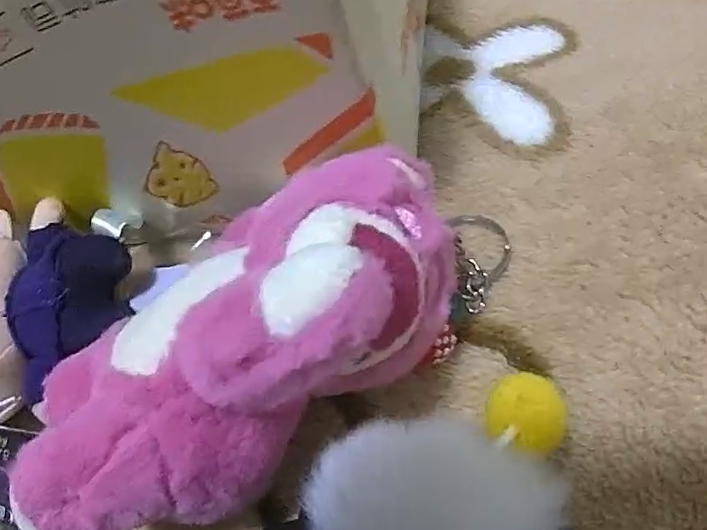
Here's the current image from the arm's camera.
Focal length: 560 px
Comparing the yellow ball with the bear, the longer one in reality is the bear.
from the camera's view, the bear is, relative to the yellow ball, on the left.
